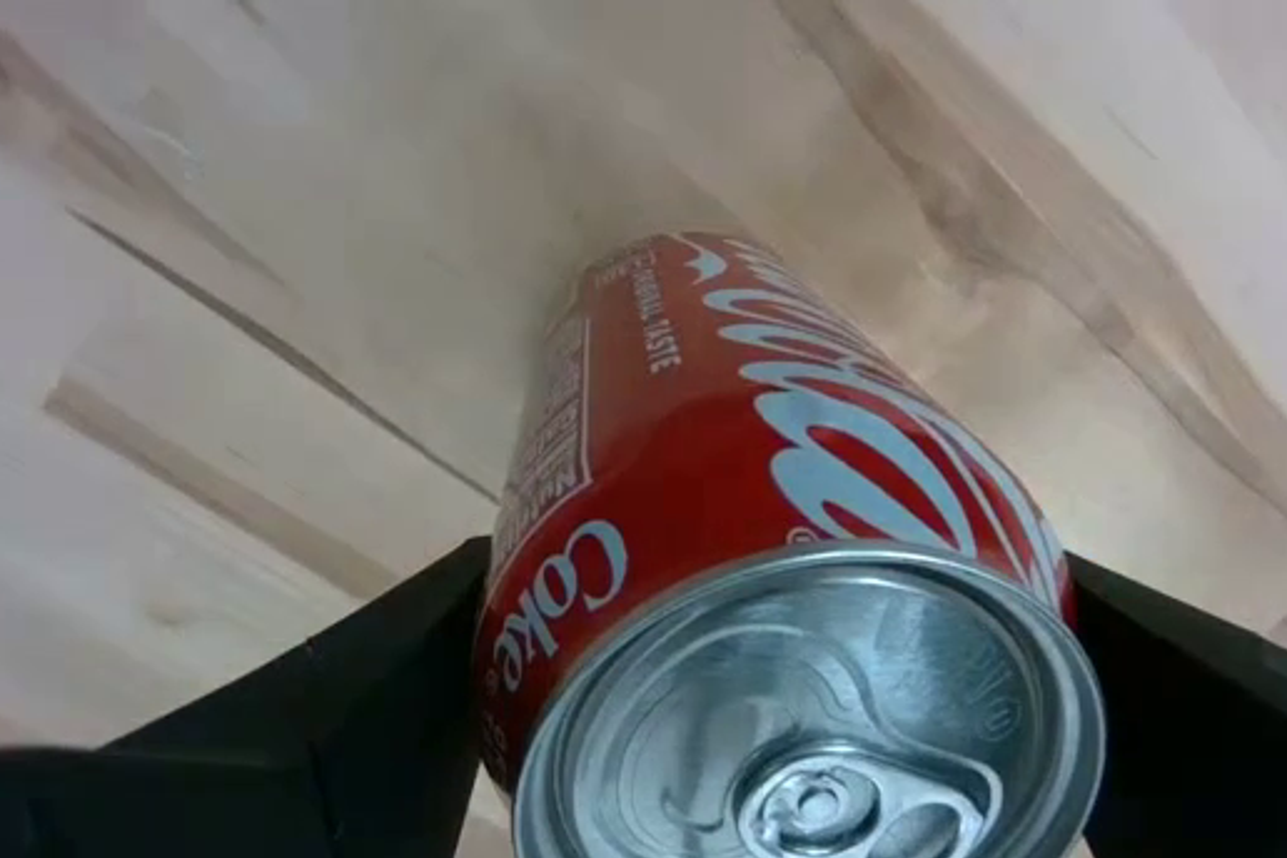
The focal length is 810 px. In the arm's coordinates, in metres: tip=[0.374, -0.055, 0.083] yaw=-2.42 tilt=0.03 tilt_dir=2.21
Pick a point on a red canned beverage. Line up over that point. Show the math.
Red canned beverage: pixel (794, 707)
Where the gripper would land: (775, 580)
Offset right in the picture ≈ -0.001 m
Offset up in the picture ≈ 0.008 m (measured parallel to the ground, though from here the point appears below the landing spot)
Picture right, in the arm's axes = (cos(yaw), sin(yaw)) = (cos(-2.42), sin(-2.42)) = (-0.751, -0.661)
Picture up, in the arm's axes = (-sin(yaw), cos(yaw)) = (0.661, -0.751)
Move = offset right × picture right + offset up × picture up = -0.001 × (-0.751, -0.661) + 0.008 × (0.661, -0.751) = (0.006, -0.005) m
New position = tip + move = (0.374, -0.055) + (0.006, -0.005) = (0.380, -0.060) m
Length of the move = √(0.006² + (-0.005)²) = 0.008 m
Lined up to begin with (within 0.02 m)? 0.008 < 0.02, so yes
